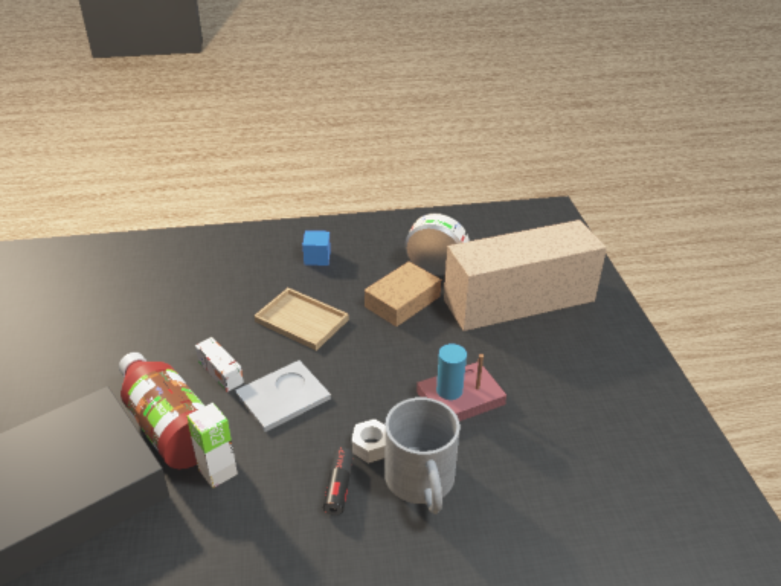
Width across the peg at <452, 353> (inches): 1.2 inches
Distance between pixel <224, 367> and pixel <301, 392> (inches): 3.7 inches
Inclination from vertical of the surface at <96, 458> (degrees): 90 degrees
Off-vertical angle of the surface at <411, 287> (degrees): 89 degrees
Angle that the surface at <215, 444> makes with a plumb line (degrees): 0 degrees
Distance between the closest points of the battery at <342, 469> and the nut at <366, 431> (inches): 0.3 inches
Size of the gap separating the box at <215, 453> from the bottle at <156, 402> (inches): 0.3 inches
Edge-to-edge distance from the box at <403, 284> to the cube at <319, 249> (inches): 4.0 inches
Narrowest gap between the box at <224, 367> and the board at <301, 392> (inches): 0.4 inches
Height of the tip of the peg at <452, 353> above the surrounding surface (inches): 2.3 inches
